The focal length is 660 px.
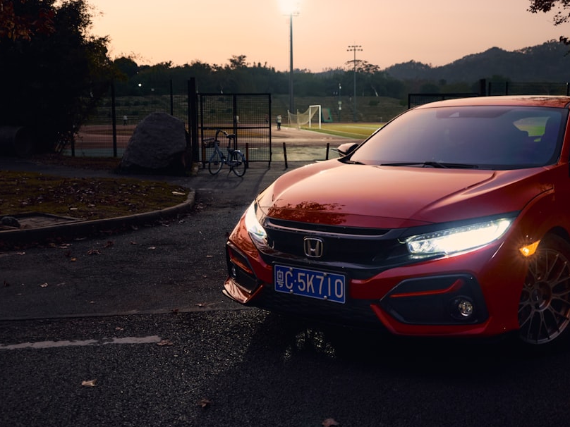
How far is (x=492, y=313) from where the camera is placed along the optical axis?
143 inches

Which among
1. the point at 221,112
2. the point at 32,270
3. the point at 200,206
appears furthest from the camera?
the point at 221,112

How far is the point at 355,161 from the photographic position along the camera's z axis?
5321mm

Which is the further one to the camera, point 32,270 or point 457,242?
point 32,270

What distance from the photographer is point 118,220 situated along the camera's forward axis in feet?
30.6

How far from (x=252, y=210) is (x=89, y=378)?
1541 millimetres

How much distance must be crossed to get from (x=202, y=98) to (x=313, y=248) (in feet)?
58.3

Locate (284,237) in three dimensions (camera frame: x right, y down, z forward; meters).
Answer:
(0.00, 0.15, 4.07)

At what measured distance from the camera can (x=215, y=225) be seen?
380 inches

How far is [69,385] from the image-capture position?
382cm

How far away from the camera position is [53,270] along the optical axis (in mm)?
6868

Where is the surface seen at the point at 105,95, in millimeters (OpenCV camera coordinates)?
(-6516, -4292, 24121)

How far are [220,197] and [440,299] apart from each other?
32.7 ft

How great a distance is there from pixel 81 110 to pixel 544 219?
882 inches

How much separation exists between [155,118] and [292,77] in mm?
58064

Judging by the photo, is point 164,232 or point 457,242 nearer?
point 457,242

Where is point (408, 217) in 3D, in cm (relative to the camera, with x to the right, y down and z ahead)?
(70, 2, 372)

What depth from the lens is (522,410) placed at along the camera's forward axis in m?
3.43

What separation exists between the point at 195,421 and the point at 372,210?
4.99 ft

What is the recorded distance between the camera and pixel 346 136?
4697 centimetres

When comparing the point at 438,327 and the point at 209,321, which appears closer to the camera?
the point at 438,327

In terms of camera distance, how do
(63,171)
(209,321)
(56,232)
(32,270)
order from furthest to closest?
(63,171)
(56,232)
(32,270)
(209,321)

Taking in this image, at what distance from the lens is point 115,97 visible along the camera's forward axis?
2408cm
